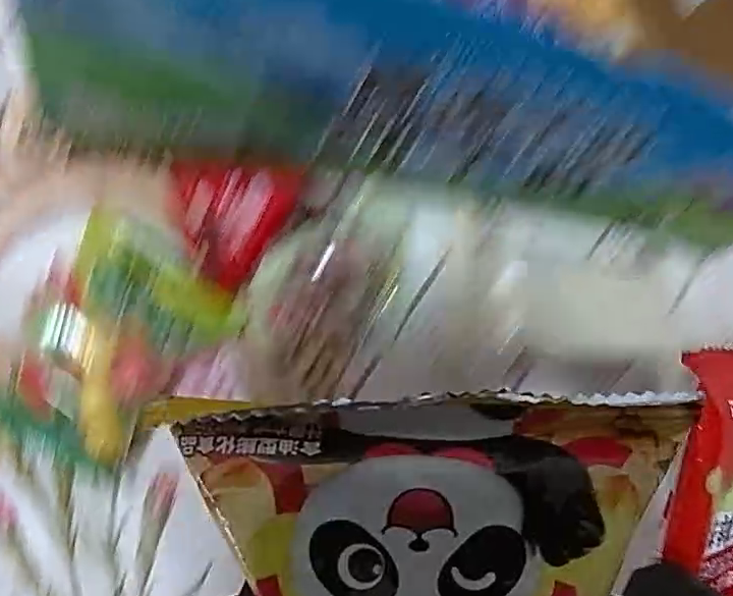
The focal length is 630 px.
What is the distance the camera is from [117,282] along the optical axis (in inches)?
8.49

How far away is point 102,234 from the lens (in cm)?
21.7

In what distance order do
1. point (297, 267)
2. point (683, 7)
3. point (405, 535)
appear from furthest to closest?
point (683, 7), point (297, 267), point (405, 535)

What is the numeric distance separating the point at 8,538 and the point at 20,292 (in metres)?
0.087

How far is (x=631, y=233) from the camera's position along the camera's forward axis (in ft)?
0.915

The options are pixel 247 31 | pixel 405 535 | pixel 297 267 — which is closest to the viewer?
pixel 405 535

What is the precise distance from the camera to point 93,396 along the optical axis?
0.204 meters

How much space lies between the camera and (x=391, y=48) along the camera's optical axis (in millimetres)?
174

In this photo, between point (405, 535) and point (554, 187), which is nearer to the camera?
point (405, 535)

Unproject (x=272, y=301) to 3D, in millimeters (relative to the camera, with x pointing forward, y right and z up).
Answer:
(230, -35, -1)

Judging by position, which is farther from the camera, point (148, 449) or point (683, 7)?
point (683, 7)

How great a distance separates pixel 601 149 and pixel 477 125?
4.8cm

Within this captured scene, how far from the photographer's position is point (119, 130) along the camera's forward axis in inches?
8.59

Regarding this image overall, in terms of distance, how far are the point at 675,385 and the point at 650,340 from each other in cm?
2.5

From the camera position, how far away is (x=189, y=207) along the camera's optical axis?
0.754 feet

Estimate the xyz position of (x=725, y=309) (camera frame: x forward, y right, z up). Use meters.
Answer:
(0.286, 0.184, -0.001)

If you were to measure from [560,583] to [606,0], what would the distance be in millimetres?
291

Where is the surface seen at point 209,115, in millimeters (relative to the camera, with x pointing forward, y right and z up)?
(210, -56, 65)

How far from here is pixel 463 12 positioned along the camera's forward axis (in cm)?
15.7

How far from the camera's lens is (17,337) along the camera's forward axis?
200 mm

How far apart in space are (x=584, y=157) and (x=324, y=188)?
0.102 meters

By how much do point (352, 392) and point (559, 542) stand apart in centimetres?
15.6

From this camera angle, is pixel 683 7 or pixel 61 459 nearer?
pixel 61 459
